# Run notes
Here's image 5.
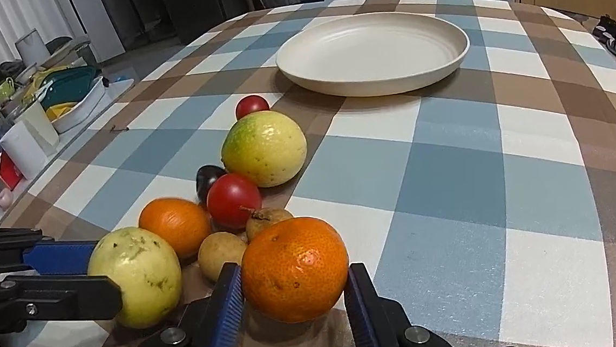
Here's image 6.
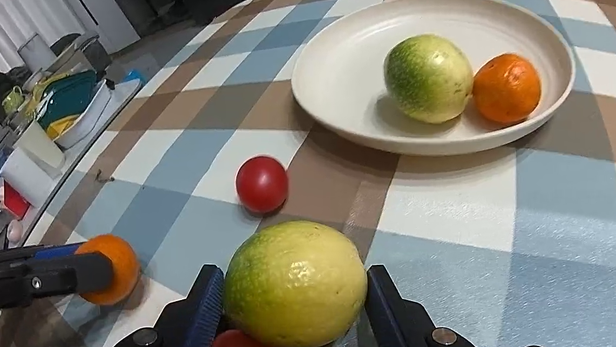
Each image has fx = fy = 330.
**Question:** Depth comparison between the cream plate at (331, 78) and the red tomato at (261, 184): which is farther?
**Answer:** the cream plate

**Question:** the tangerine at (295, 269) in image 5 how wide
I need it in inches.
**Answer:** 1.5 in

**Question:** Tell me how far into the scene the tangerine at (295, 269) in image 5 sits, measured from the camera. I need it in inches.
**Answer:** 4.2 in

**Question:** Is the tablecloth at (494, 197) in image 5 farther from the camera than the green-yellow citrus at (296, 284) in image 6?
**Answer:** yes

